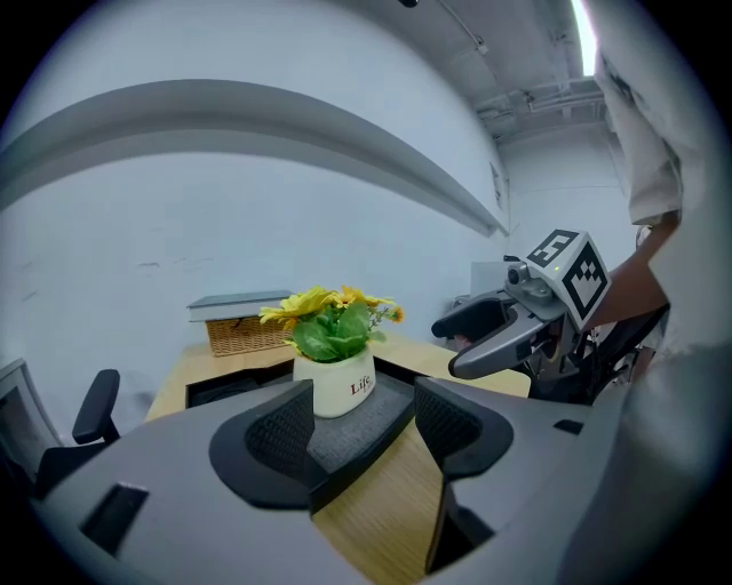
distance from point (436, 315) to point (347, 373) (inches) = 41.2
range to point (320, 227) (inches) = 23.3
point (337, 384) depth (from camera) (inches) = 7.7
